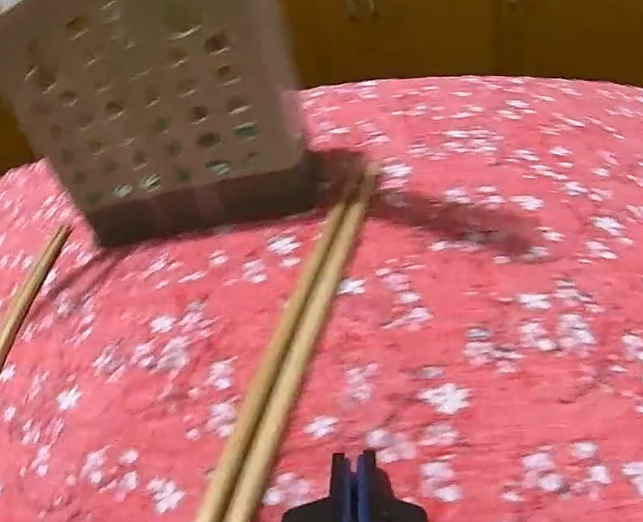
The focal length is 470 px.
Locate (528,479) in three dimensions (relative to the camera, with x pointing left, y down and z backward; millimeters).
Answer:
(-58, 59, -109)

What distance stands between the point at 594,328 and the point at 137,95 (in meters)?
0.203

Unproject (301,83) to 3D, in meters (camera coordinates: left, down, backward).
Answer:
(0.066, -0.531, -1.320)

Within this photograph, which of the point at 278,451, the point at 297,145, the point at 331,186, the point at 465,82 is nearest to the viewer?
the point at 278,451

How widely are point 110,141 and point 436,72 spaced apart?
49.59 inches

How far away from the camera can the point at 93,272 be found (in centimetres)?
22.9

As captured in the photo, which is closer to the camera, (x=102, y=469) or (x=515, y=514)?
(x=515, y=514)

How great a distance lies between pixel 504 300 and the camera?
16.0 centimetres

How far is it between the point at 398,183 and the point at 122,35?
145 millimetres

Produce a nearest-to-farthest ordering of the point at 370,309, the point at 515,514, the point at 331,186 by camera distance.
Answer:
the point at 515,514 → the point at 370,309 → the point at 331,186

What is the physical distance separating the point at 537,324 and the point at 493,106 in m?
0.184

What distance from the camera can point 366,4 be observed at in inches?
45.20

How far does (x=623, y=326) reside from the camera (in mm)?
140

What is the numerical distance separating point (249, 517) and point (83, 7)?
19.5 centimetres

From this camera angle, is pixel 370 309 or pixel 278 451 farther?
pixel 370 309

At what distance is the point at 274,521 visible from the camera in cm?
11.6

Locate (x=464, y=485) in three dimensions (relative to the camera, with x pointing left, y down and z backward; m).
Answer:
(-0.039, 0.061, -0.113)

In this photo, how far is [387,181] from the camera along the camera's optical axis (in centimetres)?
22.9

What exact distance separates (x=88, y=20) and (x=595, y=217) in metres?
0.233

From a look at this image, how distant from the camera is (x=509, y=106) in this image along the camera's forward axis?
279mm

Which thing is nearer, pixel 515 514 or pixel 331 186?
pixel 515 514

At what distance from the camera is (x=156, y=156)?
0.206 m

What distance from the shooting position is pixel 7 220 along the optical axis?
0.319m
